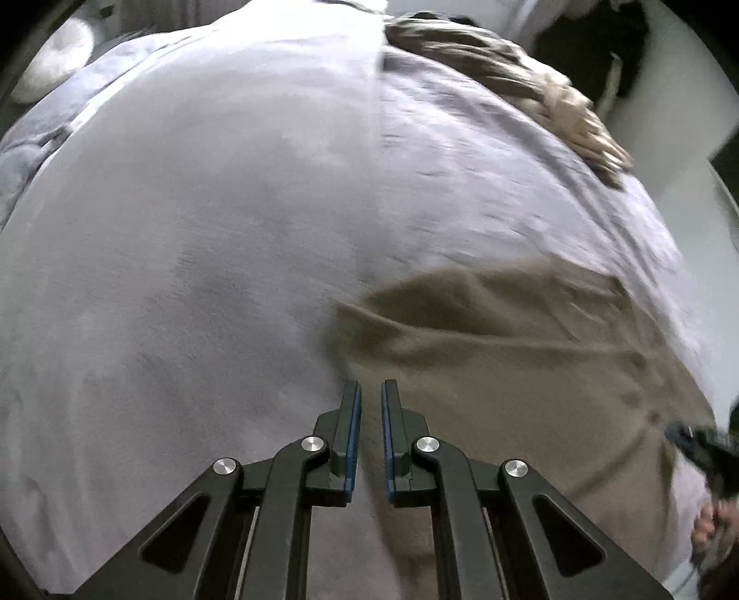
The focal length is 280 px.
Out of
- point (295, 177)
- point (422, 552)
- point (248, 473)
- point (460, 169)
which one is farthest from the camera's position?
point (460, 169)

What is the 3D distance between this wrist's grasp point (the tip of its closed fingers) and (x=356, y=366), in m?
0.021

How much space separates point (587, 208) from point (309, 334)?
0.365 m

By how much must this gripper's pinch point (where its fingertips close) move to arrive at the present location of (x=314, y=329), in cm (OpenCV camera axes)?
(-2.9, -2.6, 2.1)

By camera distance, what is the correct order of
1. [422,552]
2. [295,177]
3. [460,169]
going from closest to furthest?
1. [422,552]
2. [295,177]
3. [460,169]

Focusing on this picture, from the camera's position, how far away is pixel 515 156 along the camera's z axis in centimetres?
28.1

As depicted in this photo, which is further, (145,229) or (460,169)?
(460,169)

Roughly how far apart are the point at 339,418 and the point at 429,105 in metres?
0.374

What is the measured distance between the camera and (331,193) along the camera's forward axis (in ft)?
0.589

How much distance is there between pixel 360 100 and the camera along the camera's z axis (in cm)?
23.3

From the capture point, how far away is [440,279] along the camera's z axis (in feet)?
0.593

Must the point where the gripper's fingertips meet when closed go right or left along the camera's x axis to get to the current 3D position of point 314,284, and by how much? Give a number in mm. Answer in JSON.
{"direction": "left", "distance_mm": 30}

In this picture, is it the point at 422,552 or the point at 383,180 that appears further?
the point at 383,180

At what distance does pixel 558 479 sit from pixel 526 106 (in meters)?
0.516

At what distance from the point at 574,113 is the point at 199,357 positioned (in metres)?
0.618

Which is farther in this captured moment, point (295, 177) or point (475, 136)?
point (475, 136)

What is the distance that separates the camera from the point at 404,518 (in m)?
0.120

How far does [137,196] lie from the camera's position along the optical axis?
129 millimetres

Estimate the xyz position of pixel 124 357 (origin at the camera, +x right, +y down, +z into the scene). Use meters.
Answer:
(-0.124, 0.023, 0.105)

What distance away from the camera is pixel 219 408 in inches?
4.68

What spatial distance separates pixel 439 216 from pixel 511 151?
186 mm

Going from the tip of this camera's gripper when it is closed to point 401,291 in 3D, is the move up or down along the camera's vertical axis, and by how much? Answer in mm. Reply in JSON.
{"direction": "up", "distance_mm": 48}

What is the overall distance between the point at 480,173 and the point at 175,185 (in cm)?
27.0

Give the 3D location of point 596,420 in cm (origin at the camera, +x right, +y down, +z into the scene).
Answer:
(19.4, 9.2, 17.3)

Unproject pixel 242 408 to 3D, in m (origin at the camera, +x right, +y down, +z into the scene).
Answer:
(-0.061, 0.046, 0.124)

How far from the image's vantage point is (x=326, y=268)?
0.166 meters

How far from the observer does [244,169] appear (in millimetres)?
158
